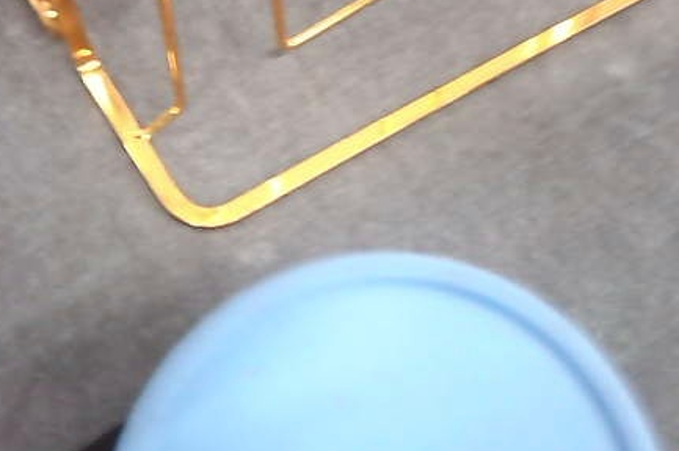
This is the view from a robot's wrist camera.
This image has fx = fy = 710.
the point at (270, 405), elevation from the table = 4.0 in
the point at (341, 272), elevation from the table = 4.1 in
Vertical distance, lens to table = 7.1 in
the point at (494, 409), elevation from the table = 4.0 in
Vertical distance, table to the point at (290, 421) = 4.0 in
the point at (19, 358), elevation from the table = 0.0 in
